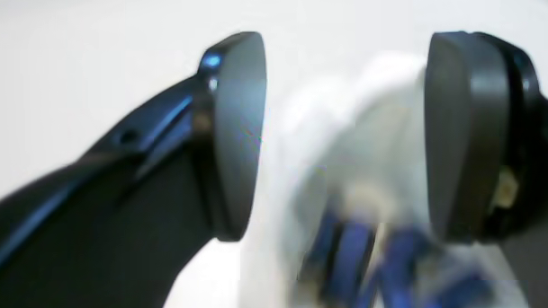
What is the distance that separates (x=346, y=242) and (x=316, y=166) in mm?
58

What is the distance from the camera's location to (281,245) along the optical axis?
0.303 meters

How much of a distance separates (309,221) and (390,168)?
0.218ft

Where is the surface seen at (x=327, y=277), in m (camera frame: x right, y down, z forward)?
(0.032, 0.069, 0.288)

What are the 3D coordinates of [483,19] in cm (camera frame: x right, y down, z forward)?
(19.7, -12.6, 42.6)

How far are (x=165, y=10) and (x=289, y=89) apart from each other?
12.4 centimetres

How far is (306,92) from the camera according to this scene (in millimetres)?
367

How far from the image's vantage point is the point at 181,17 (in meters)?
0.402

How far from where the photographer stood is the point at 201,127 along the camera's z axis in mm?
93

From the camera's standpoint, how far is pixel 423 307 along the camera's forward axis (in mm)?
270

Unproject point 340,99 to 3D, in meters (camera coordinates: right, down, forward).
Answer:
(0.050, -0.041, 0.361)

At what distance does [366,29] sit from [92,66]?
214 millimetres

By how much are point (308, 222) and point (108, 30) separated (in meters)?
0.216

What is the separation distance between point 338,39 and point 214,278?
21.1cm

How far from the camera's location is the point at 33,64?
375 mm

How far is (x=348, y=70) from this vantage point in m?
0.381

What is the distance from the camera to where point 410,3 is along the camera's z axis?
431 mm

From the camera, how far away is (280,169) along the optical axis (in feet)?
1.084
